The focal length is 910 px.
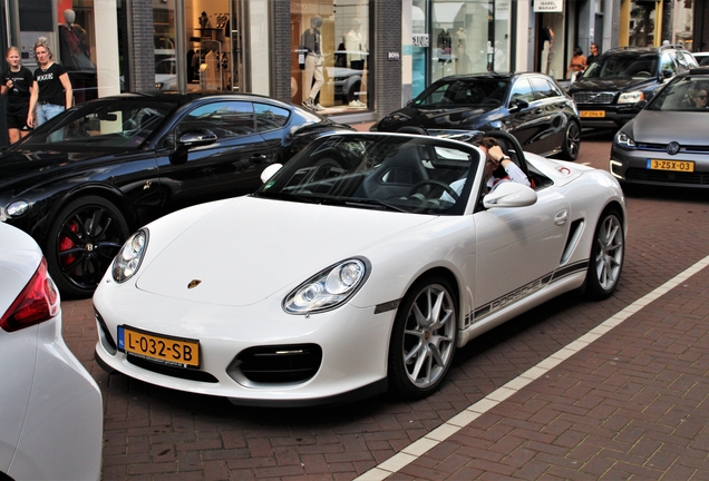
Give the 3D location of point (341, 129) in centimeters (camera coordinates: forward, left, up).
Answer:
(1015, 14, 124)

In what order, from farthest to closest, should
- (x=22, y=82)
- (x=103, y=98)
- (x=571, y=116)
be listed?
(x=571, y=116), (x=22, y=82), (x=103, y=98)

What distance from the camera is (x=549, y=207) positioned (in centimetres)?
598

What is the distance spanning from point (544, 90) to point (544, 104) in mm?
432

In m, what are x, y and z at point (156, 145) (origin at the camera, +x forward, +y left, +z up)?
(7.82, 1.70, 0.82)

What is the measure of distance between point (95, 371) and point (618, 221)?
13.0 feet

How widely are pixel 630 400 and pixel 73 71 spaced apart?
12.2 m

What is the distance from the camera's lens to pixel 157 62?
1602cm

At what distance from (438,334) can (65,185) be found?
3.44 m

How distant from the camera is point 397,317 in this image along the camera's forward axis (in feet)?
14.9

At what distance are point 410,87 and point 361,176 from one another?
1725cm

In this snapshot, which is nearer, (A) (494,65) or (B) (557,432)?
(B) (557,432)

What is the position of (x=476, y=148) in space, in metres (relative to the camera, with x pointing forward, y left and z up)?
(5.70, -0.76, 0.58)

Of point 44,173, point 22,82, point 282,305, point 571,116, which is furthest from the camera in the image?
point 571,116

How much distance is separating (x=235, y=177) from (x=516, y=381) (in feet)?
13.4

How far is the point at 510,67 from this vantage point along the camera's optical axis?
27.6 metres

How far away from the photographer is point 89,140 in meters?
8.02

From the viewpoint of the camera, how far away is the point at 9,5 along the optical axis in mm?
13500

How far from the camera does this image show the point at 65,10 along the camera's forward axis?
14492 mm

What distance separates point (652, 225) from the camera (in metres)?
9.93

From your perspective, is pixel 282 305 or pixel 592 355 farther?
pixel 592 355

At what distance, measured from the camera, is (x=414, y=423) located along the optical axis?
452 centimetres

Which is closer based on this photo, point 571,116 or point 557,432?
point 557,432
